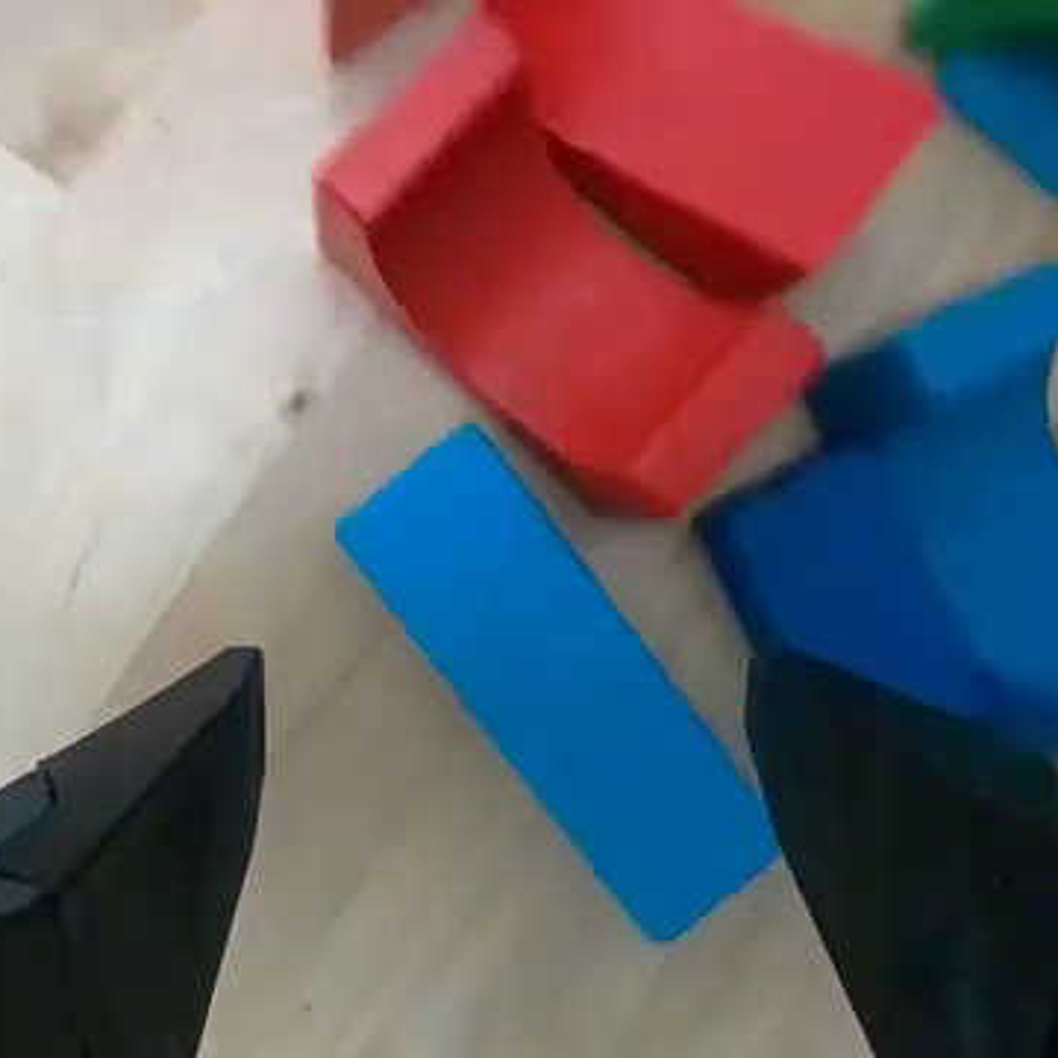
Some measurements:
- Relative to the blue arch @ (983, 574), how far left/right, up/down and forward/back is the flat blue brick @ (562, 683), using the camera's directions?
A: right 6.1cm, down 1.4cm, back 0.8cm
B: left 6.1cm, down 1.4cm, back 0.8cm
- B
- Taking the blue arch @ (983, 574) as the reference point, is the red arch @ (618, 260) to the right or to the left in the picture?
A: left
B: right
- A
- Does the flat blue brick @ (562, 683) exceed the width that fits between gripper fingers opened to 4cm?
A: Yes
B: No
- B
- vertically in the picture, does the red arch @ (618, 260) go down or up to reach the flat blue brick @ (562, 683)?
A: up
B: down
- B
